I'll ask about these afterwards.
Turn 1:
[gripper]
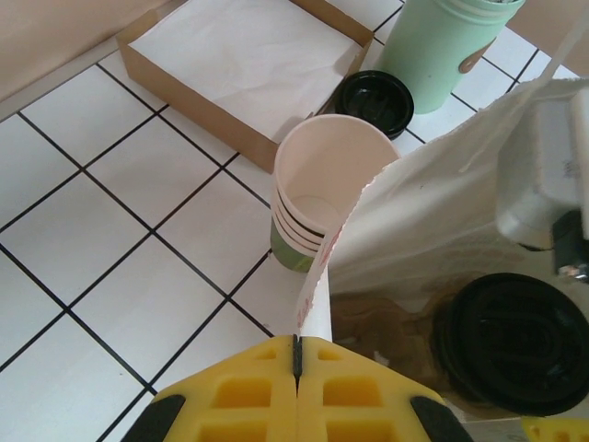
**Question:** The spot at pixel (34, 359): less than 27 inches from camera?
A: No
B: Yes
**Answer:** B: Yes

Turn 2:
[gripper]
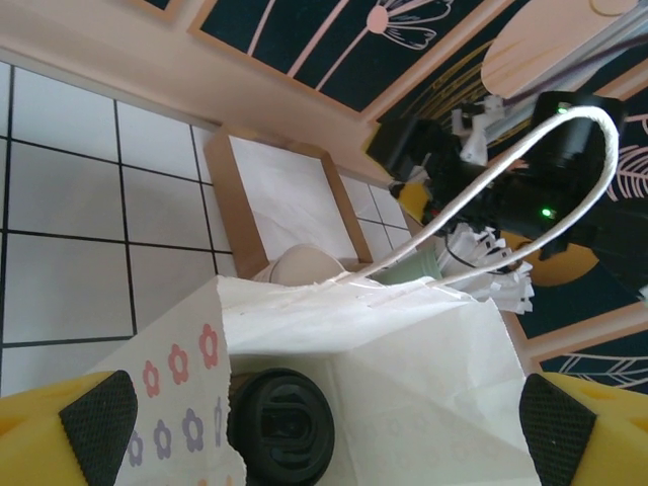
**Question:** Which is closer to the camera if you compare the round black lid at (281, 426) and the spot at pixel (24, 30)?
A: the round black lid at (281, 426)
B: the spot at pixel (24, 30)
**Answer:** A: the round black lid at (281, 426)

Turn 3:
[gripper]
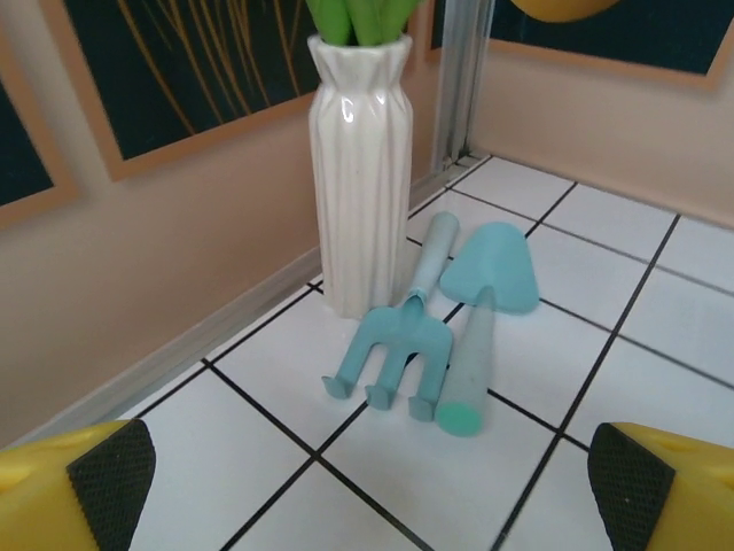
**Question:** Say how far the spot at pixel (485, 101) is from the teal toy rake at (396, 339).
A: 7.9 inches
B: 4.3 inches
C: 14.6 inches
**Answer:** C: 14.6 inches

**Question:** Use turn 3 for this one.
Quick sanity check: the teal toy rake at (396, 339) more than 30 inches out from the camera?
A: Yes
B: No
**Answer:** B: No

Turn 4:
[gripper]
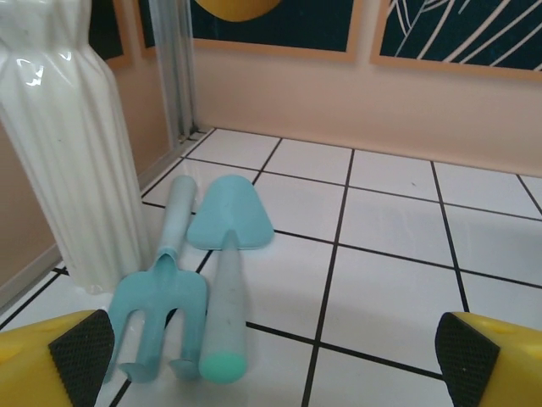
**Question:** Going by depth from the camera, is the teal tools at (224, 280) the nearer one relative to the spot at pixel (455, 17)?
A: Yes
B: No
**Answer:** A: Yes

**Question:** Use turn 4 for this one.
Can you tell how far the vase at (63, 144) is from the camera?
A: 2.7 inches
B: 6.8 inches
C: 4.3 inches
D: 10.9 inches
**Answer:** B: 6.8 inches

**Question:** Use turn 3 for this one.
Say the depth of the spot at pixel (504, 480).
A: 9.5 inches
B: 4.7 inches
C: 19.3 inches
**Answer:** A: 9.5 inches

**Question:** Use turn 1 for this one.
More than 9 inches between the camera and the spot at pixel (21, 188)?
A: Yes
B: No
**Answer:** A: Yes

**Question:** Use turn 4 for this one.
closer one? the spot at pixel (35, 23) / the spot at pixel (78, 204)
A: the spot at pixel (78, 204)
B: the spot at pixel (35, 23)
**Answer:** B: the spot at pixel (35, 23)

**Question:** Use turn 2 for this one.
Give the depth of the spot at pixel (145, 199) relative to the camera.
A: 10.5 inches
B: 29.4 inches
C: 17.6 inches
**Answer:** C: 17.6 inches

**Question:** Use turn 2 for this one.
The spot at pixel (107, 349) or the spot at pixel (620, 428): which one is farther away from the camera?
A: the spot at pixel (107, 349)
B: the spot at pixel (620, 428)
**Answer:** A: the spot at pixel (107, 349)

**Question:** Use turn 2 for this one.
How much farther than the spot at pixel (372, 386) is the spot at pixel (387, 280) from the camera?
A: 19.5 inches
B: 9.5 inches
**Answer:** B: 9.5 inches

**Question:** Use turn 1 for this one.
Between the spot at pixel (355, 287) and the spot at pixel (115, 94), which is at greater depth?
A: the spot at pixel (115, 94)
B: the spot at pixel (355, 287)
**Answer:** A: the spot at pixel (115, 94)

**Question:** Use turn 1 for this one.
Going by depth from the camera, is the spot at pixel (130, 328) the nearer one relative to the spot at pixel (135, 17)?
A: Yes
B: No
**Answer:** A: Yes

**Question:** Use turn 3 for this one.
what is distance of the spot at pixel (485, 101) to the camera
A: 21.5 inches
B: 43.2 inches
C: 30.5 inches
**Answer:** A: 21.5 inches

